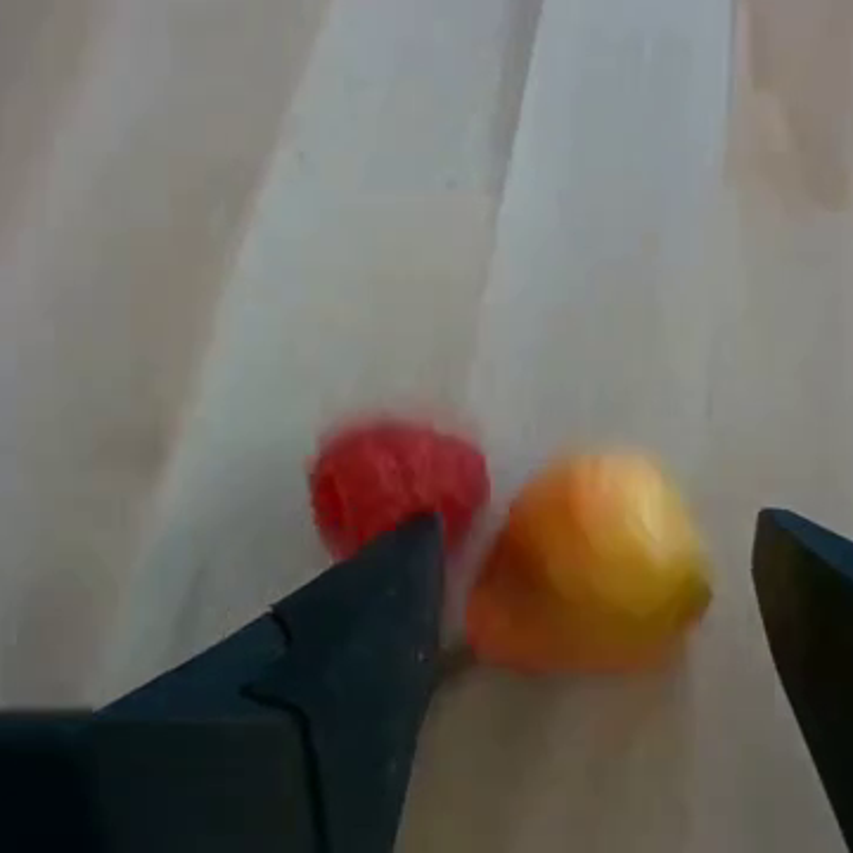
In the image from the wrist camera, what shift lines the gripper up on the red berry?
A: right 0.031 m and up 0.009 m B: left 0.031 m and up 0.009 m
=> B
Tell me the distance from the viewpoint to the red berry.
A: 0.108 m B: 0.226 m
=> A
